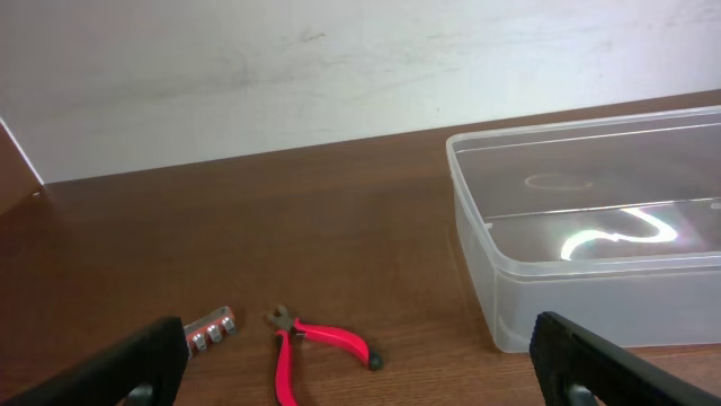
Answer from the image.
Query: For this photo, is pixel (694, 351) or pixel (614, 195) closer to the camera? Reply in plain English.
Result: In the comparison between pixel (694, 351) and pixel (614, 195), the closer to the camera is pixel (694, 351).
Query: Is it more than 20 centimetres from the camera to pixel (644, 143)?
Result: Yes.
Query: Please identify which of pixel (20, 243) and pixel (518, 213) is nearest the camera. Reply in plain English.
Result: Of pixel (20, 243) and pixel (518, 213), the camera is closer to pixel (518, 213).
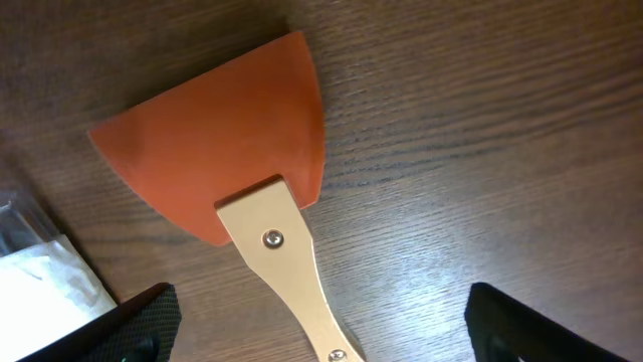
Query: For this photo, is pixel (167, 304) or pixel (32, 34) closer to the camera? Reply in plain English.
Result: In the comparison between pixel (167, 304) and pixel (32, 34), the closer to the camera is pixel (167, 304).
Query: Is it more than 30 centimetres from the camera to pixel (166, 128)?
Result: No.
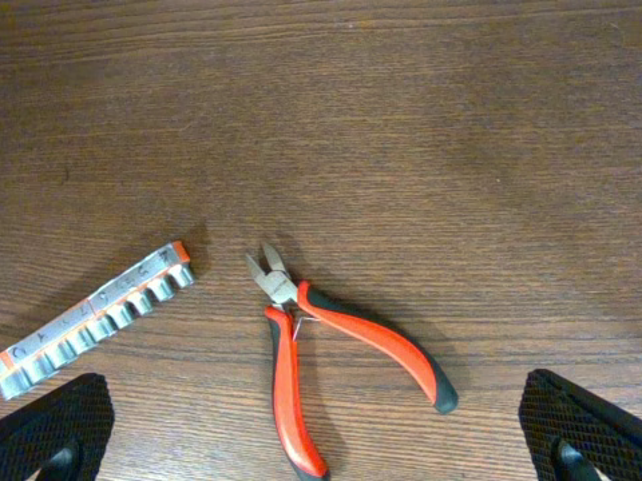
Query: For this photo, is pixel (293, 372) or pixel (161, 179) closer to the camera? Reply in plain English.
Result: In the comparison between pixel (293, 372) and pixel (161, 179), the closer to the camera is pixel (293, 372).
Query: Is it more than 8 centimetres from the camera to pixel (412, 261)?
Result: Yes.
